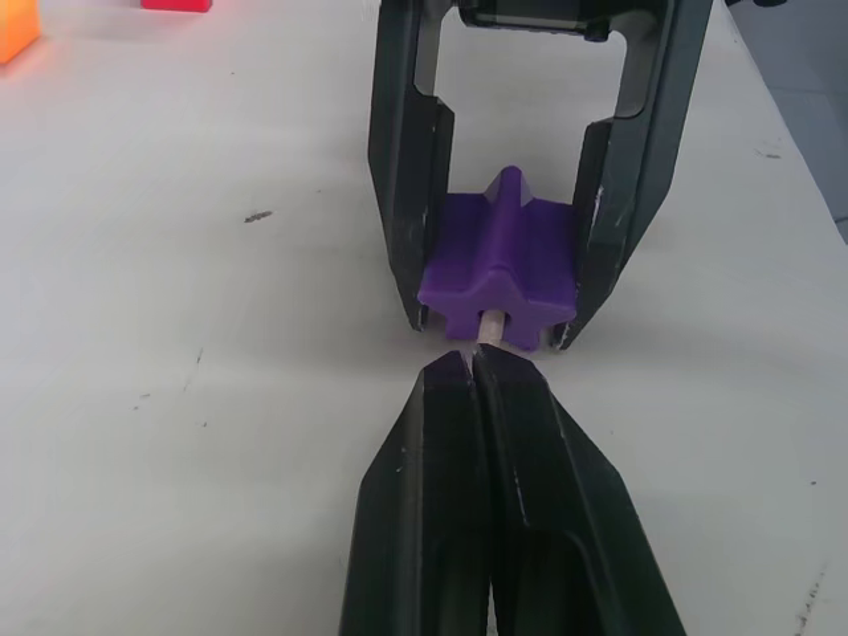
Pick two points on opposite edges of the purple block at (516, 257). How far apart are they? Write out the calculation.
Actual span ~ 3.1 cm
Opposite edges: (436, 245), (574, 266)
Span in the image = sqrt((574 - 436)**2 + (266 - 245)**2) = 140 px
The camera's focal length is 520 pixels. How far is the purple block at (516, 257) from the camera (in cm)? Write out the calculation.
Distance from the camera = focal length * actual span / span in the image = 520 * 3.1 / 140 = 11.5 cm
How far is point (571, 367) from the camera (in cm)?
12.4
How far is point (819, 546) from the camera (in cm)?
10.3
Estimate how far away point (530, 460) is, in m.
0.06
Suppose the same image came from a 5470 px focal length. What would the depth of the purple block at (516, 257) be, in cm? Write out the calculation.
Distance from the camera = focal length * actual span / span in the image = 5470 * 3.1 / 140 = 121.1 cm
